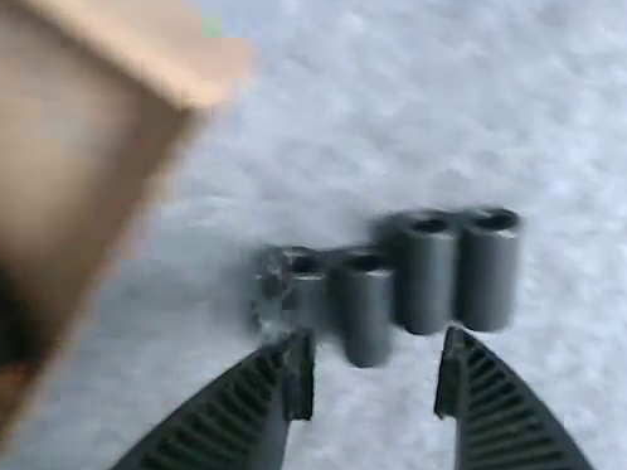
The estimated depth of the spot at pixel (604, 454) from the camera is 20.5 cm.
From the lens, the spot at pixel (335, 92) is about 15.6 cm away.
In this image, the depth of the spot at pixel (234, 377) is roughly 10.2 cm.
The 3D distance between the spot at pixel (335, 92) and the spot at pixel (526, 265) comes to 7.9 cm.
The camera is separated from the spot at pixel (150, 256) by 18.0 cm.
The distance of the spot at pixel (93, 217) from the spot at pixel (234, 377) is about 9.4 cm.
A string stretched from the spot at pixel (604, 454) to the spot at pixel (150, 256) would measure 17.8 cm.
